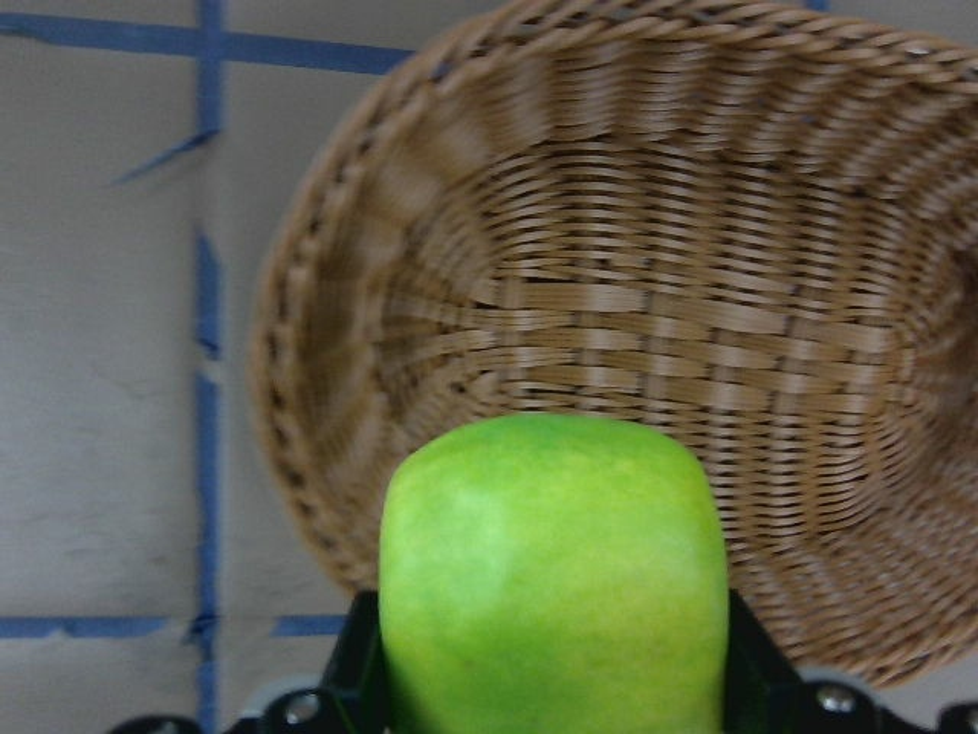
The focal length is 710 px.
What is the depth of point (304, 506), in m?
0.24
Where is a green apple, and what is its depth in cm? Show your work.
Position in the image: (555, 558)
Opposite edges: (379, 573), (726, 573)
Size in pixels = 726 - 379 = 347 px
Actual size ≈ 6.7 cm
Distance = focal length * actual size / size in pixels = 710 * 6.7 / 347 = 13.7 cm
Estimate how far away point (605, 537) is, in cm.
12.7
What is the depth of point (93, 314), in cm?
27.3
